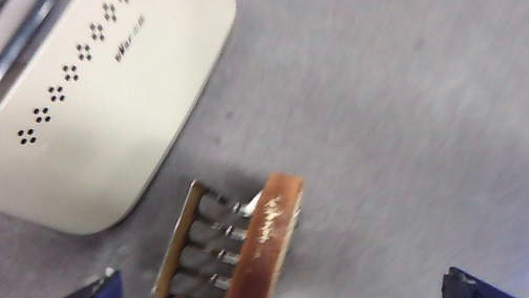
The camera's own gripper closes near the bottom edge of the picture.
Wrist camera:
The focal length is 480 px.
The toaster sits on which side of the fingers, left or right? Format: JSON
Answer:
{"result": "left"}
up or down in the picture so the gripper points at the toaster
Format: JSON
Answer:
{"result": "up"}
